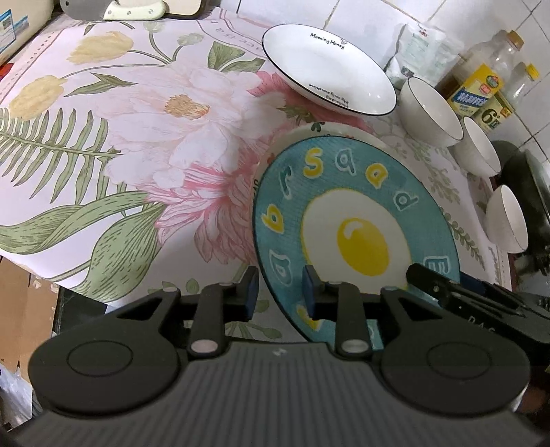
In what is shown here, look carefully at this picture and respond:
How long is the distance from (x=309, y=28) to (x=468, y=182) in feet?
1.16

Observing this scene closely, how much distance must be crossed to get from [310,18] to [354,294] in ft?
1.39

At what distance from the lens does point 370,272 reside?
0.18m

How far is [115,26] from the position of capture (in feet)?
0.85

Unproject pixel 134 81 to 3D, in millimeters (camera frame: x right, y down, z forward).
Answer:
(-152, -136, 213)

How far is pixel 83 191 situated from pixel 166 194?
6.7cm

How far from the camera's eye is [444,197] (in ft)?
0.88

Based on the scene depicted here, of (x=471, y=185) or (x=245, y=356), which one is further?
(x=471, y=185)

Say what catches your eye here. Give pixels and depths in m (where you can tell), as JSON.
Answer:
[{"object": "dark pan", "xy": [526, 186]}, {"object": "white oval dish", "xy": [327, 69], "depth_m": 0.334}]

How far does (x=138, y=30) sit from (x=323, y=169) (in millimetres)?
351

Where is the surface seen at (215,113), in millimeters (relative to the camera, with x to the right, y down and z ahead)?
(-57, -88, 217)

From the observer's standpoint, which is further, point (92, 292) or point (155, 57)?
point (155, 57)

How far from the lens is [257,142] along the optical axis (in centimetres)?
21.3

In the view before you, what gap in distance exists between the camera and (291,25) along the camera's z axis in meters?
0.33

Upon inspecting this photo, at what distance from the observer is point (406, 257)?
19.0 cm

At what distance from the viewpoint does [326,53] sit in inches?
14.53

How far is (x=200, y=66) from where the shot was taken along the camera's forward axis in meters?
0.25

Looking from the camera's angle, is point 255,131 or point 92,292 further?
point 255,131
